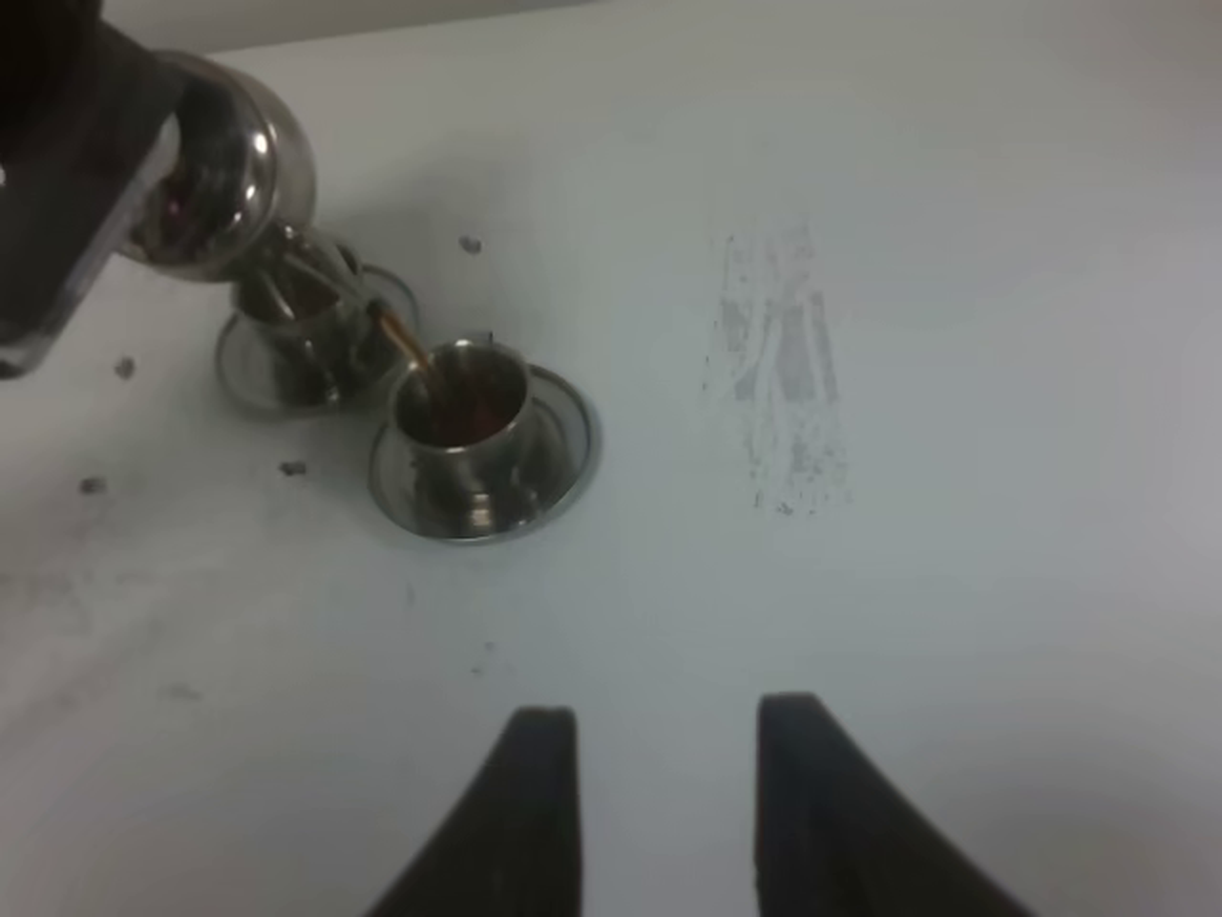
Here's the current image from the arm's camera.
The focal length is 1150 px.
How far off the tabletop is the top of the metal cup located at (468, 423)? 4.8cm
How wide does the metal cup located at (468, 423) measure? 5.6cm
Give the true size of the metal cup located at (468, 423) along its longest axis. 8.0cm
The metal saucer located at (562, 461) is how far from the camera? 46.8cm
